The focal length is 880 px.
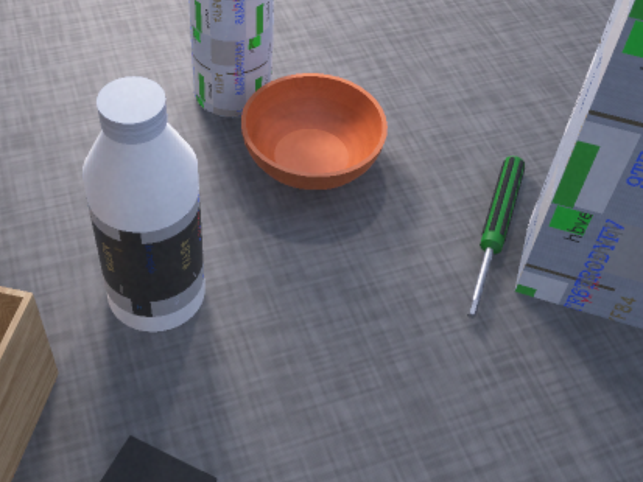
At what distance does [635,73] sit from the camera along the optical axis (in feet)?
1.236

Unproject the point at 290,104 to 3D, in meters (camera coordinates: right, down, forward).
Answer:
(-0.021, -0.090, 0.574)

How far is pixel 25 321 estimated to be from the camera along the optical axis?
15.80 inches

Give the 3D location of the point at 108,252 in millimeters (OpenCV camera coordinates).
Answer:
(-106, 6, 433)

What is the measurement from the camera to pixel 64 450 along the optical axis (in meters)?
0.437

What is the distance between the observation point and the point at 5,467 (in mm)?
414

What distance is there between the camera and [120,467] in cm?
43.2

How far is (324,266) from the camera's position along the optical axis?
1.694 ft

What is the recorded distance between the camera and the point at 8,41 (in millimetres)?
618

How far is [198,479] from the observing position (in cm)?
43.1

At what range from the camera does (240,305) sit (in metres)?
0.496
